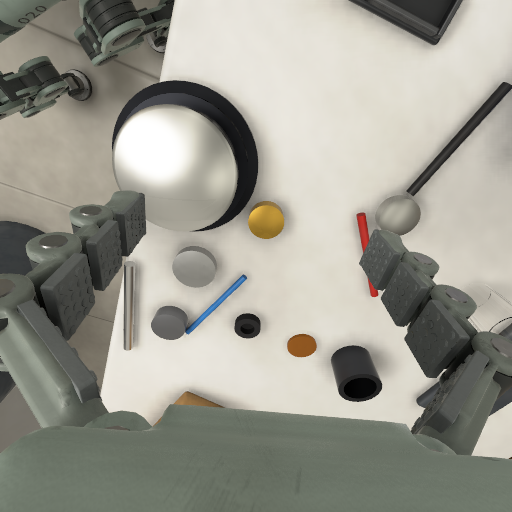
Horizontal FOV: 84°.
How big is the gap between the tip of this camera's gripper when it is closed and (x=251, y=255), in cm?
27.5

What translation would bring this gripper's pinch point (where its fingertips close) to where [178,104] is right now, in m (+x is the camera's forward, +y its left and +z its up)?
(0.160, 0.086, 0.151)

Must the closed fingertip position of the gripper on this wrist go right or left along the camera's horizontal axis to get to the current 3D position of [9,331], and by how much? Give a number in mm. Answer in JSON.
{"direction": "left", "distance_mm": 62}

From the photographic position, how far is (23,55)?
37.82 inches

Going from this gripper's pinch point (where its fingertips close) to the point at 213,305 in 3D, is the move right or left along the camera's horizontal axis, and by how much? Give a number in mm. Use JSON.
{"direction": "left", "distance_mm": 71}

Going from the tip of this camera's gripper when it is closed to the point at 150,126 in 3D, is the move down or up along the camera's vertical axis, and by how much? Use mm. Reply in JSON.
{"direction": "up", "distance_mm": 117}

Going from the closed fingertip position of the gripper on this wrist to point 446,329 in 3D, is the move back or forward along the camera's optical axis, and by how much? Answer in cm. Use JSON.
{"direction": "back", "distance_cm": 5.4}

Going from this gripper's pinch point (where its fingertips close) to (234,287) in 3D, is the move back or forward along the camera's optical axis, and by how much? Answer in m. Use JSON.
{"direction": "forward", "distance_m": 0.292}

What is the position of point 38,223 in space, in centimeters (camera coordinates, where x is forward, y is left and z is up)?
(126.4, 96.4, 14.4)

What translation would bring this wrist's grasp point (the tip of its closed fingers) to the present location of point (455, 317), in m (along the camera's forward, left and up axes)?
(-0.051, -0.066, -0.034)

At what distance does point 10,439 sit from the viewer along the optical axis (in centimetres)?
145.4

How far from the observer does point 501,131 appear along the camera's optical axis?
33.4cm

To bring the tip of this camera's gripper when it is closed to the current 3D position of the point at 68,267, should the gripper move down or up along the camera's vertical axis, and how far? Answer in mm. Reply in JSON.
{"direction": "down", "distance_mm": 17}

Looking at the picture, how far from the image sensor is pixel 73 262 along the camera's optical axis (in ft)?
0.29

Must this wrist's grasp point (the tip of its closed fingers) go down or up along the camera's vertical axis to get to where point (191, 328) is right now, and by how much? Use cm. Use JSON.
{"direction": "down", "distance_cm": 13.7}

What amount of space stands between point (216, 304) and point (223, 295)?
2.1 centimetres

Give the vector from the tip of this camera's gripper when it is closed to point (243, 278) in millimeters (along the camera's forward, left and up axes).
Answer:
(283, 21, -47)

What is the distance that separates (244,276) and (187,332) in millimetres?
151

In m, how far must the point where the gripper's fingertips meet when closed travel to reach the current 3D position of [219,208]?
0.19
